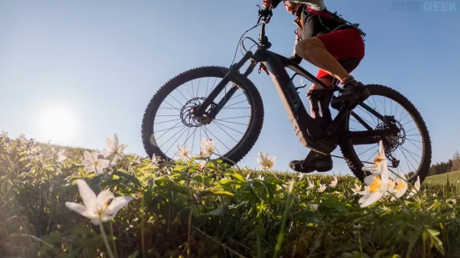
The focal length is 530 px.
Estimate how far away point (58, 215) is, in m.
1.897
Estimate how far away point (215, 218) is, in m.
1.812
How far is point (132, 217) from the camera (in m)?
1.865
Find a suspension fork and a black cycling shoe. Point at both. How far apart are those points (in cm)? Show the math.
Suspension fork: at (224, 83), depth ≈ 344.2 cm
Black cycling shoe: at (313, 164), depth ≈ 332.1 cm
Offset across the image ≈ 75.8 cm
Depth offset = 344.2 - 332.1 = 12.1 cm
Total distance = √(offset across the image² + depth offset²) = √(75.8² + 12.1²) = 76.8 cm
